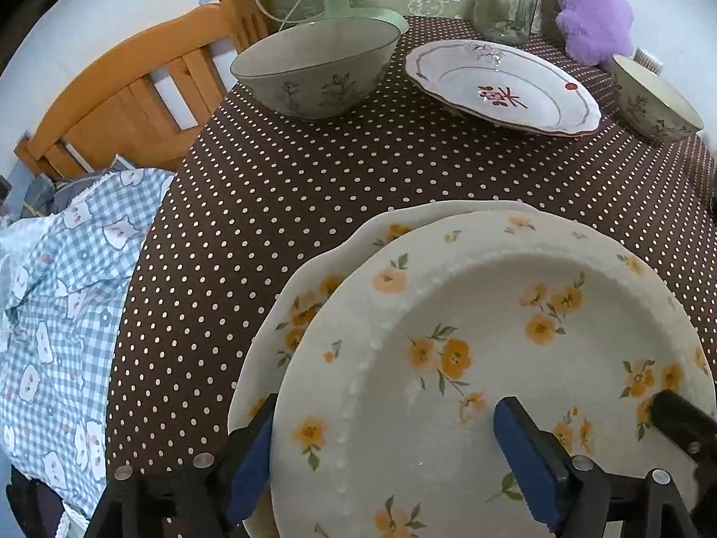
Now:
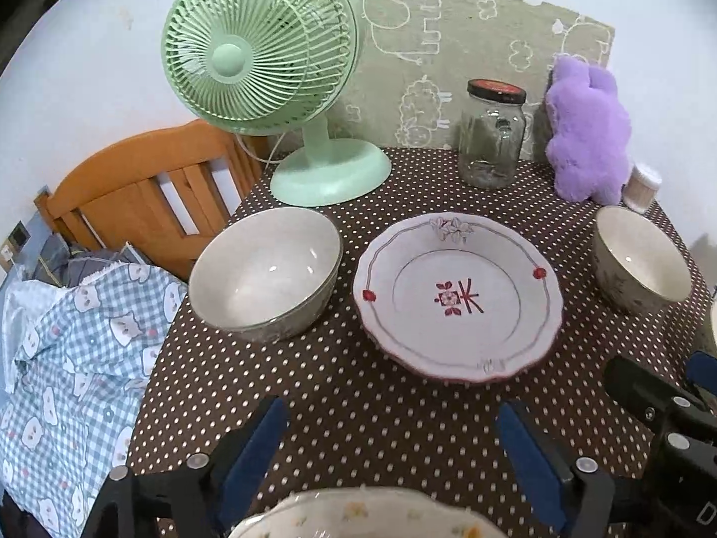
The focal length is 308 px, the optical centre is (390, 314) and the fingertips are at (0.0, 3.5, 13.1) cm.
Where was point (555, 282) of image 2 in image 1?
[588, 93]
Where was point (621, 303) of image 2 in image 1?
[645, 127]
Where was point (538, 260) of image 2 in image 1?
[567, 78]
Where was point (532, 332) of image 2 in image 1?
[576, 121]
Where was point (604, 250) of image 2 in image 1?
[625, 77]
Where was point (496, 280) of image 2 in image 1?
[532, 91]
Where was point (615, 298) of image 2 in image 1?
[639, 121]
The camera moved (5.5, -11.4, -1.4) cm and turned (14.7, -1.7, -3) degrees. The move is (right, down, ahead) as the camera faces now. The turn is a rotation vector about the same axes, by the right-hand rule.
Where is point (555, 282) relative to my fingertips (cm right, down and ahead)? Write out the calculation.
Same point in image 1: (588, 93)
Lens distortion: too large to triangulate
Depth ≈ 23.5 cm
Right of the camera ≈ 14.1 cm
Down from the camera ≈ -2.8 cm
From the fingertips = (right, down, depth) − fingertips = (14.1, -2.8, 23.5) − (0.0, 3.5, 13.1) = (14.1, -6.3, 10.4) cm
Between the fingers? no
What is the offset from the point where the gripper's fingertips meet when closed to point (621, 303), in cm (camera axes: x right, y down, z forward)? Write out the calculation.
Same point in image 1: (645, 127)
Lens distortion: too large to triangulate
Depth ≈ 22.6 cm
Right of the camera ≈ 21.4 cm
Down from the camera ≈ -1.1 cm
From the fingertips = (right, down, depth) − fingertips = (21.4, -1.1, 22.6) − (0.0, 3.5, 13.1) = (21.4, -4.6, 9.5) cm
Between the fingers? no
